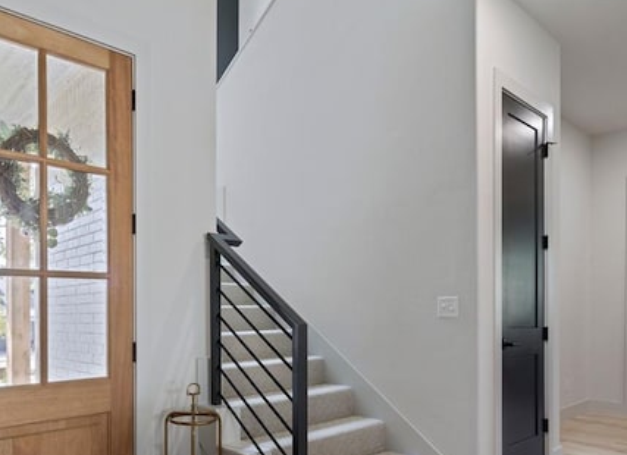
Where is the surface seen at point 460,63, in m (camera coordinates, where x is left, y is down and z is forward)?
(-0.81, -0.91, 3.28)

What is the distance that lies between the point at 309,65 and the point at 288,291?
170cm

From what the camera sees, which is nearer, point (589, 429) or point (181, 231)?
point (181, 231)

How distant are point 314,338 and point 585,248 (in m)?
3.31

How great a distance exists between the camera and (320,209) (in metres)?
4.10

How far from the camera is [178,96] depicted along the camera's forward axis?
2973mm

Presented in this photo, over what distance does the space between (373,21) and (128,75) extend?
1773mm

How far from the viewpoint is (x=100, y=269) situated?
8.49 feet

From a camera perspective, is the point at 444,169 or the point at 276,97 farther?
the point at 276,97

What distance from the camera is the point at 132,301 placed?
8.80 feet

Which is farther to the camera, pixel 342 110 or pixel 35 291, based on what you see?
pixel 342 110

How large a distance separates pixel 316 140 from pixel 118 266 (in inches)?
77.6

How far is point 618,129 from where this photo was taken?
5.87 meters

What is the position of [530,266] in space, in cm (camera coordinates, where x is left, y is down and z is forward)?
(-137, 25, 369)

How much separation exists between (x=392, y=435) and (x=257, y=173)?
230cm

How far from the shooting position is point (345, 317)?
12.6ft

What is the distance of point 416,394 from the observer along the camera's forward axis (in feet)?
11.0

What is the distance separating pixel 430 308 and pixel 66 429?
2.03 meters

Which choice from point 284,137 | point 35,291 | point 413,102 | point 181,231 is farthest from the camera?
point 284,137

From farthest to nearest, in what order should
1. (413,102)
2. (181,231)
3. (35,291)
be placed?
(413,102) > (181,231) > (35,291)

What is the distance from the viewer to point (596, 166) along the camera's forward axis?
6005 mm

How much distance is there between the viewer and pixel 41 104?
2463 millimetres

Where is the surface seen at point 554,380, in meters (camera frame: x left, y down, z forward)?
(-1.58, 1.01, 3.80)
